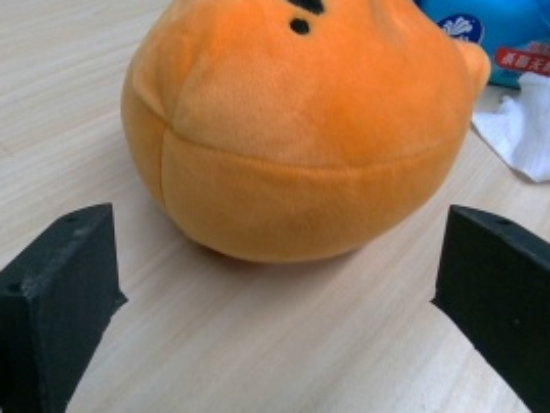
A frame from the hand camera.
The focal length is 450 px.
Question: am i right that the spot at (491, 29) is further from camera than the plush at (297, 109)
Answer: yes

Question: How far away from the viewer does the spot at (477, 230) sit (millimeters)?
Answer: 90 millimeters

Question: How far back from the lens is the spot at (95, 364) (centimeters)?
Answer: 15.1 centimeters

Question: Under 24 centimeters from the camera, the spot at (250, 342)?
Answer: yes

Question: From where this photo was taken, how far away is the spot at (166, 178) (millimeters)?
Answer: 140 millimeters

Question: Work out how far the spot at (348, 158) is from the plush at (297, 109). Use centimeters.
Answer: 2.1 centimeters

